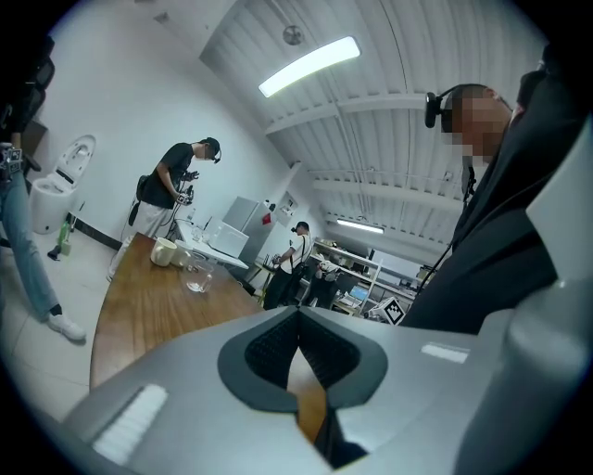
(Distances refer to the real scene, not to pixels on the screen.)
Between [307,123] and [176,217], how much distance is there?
2317 millimetres

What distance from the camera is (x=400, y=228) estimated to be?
3.028 metres

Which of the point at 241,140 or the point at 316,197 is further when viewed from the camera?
the point at 316,197

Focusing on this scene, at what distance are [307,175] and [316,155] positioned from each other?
607 millimetres

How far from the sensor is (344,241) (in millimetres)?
4355

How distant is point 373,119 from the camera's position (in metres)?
1.277

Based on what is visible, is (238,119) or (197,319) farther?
(238,119)

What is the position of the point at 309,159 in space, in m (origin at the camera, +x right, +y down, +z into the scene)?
(0.271, -1.548, 2.570)

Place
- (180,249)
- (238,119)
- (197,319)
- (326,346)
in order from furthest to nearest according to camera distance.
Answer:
1. (238,119)
2. (180,249)
3. (197,319)
4. (326,346)

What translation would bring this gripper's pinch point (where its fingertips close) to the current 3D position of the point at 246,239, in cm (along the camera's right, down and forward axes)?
(-49.4, -2.4, 122.5)

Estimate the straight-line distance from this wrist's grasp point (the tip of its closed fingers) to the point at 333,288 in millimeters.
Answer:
2140

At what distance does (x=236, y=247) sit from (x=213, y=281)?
702 millimetres

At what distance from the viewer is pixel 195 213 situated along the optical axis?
5.555ft

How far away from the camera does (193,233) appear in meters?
1.066

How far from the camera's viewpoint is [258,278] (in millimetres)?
2465

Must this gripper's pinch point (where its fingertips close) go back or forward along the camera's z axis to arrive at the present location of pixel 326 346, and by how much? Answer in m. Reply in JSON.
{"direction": "back", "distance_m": 0.032}

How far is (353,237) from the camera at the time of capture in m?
3.942

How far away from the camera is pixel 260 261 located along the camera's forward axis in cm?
258.8

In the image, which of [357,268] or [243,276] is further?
[357,268]

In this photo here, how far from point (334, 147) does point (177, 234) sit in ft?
8.801

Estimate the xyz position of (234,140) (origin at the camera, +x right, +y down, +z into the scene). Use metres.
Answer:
(-0.918, -1.465, 1.787)

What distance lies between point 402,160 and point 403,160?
15 mm

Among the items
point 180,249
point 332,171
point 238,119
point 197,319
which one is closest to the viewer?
point 197,319

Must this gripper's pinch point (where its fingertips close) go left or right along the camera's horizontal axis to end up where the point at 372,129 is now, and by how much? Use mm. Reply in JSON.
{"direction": "right", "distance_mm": 994}

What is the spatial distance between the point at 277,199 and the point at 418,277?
133.56 inches

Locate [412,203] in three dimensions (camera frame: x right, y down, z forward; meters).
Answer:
(2.175, -0.617, 2.116)

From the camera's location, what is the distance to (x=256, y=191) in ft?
7.648
